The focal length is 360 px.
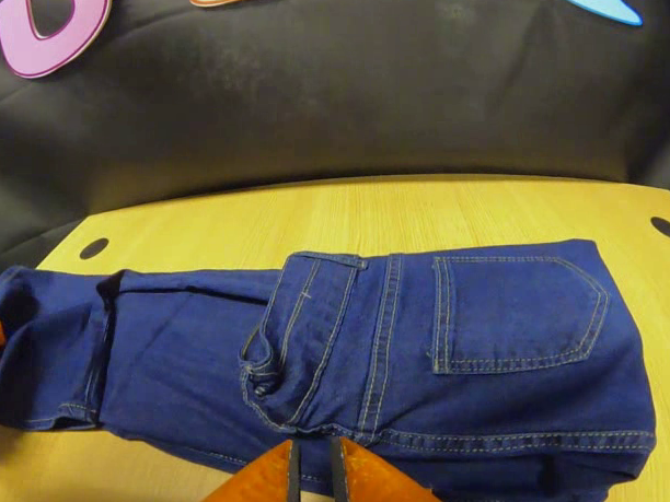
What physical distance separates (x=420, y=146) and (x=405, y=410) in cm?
39.9

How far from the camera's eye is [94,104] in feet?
1.288

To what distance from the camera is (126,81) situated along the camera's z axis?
0.376 m

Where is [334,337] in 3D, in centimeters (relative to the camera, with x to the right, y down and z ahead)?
(0.0, 6.4, 22.2)

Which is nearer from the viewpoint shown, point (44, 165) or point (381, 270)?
point (381, 270)

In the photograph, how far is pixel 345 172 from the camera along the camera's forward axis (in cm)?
50.3

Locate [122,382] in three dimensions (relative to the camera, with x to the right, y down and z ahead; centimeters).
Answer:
(-16.7, 11.2, 21.9)

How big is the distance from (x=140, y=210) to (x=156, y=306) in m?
0.328

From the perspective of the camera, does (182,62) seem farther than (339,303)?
Yes

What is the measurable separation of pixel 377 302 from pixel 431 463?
127mm

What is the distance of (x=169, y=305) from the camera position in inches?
11.17

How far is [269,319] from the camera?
0.234m

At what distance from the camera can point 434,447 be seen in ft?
0.507

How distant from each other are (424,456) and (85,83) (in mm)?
621

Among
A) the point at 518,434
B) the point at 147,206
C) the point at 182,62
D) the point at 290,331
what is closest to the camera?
the point at 518,434

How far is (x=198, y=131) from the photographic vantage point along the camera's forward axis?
44.8 cm

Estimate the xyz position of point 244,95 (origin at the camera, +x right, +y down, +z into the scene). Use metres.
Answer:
(-0.113, -0.236, 0.410)

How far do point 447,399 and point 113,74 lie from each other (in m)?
0.570

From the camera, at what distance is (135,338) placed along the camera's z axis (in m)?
0.255

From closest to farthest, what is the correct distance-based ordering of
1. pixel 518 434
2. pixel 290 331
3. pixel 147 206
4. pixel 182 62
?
pixel 518 434 < pixel 290 331 < pixel 182 62 < pixel 147 206

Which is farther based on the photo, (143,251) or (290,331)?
(143,251)

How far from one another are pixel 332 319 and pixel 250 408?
3.43 inches

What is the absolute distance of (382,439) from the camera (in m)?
0.164
